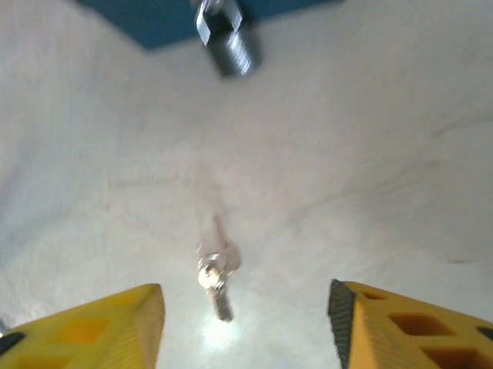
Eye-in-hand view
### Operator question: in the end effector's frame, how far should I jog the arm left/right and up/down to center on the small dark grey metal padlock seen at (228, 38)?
Go 1.1cm left and 7.2cm up.

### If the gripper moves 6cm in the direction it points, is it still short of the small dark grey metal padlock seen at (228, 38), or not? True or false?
True

